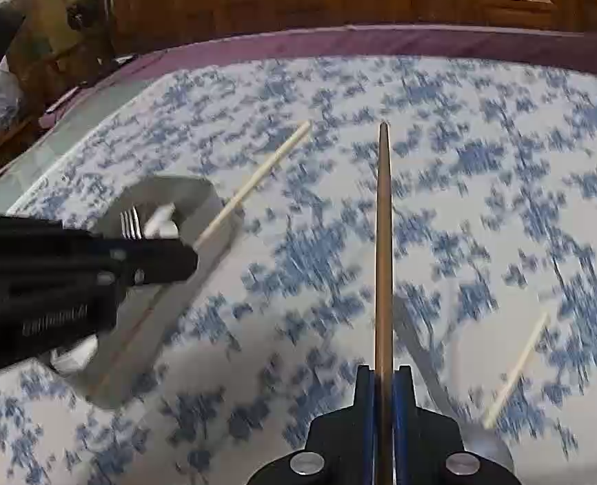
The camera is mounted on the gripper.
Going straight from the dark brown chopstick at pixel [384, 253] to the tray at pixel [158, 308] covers 22cm.
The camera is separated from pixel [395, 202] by 37cm.
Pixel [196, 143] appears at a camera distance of 56cm.
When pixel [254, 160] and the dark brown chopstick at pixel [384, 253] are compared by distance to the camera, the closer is the dark brown chopstick at pixel [384, 253].
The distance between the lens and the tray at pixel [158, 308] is 32cm.
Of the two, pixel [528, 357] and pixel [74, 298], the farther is pixel [528, 357].
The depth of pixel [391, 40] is 103cm.
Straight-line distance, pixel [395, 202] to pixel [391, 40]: 85cm.
